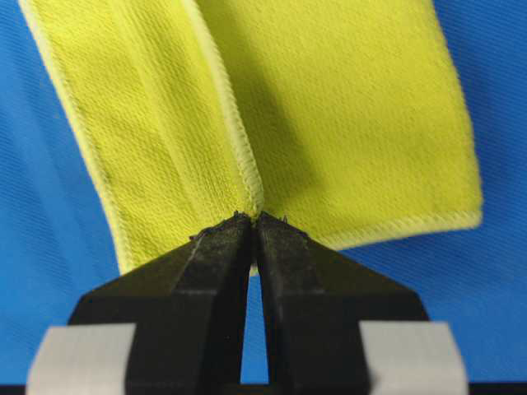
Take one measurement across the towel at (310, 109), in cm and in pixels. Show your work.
Real size ≈ 13.7 cm
Endpoints: (76, 135), (461, 93)
Apparent size = √((461 − 76)² + (135 − 93)²) = 387 px
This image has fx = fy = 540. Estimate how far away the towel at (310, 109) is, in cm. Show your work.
Depth = focal length × real size / apparent size = 540 × 13.7 / 387 = 19.1 cm
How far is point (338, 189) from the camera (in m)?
0.19
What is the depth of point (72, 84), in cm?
19.4
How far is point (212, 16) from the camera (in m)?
0.19
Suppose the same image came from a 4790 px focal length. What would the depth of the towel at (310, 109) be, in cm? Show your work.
Depth = focal length × real size / apparent size = 4790 × 13.7 / 387 = 169.6 cm
